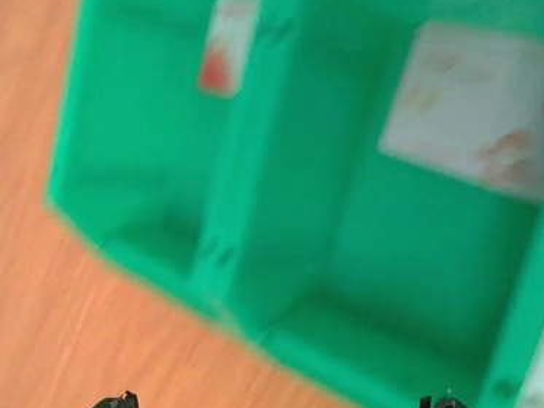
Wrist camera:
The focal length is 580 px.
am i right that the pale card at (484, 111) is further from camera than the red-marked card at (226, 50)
No.

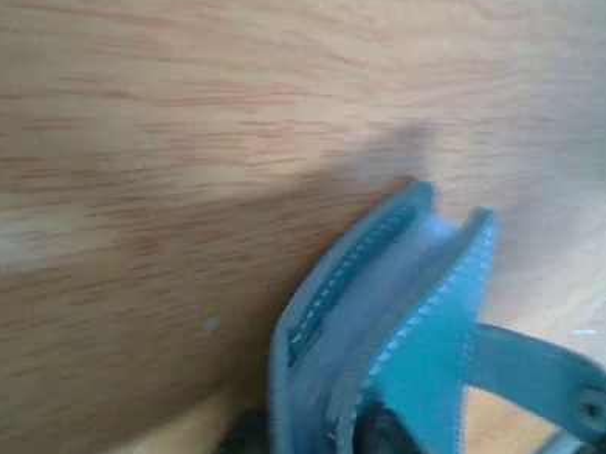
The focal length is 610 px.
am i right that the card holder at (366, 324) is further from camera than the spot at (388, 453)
Yes.

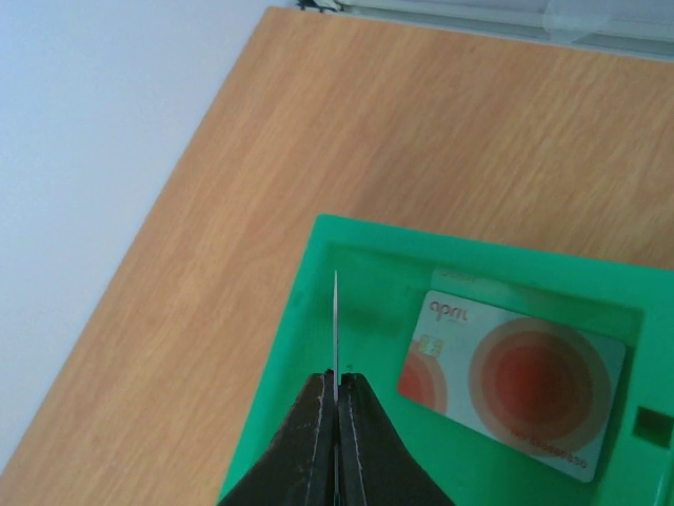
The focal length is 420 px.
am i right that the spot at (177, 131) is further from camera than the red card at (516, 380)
Yes.

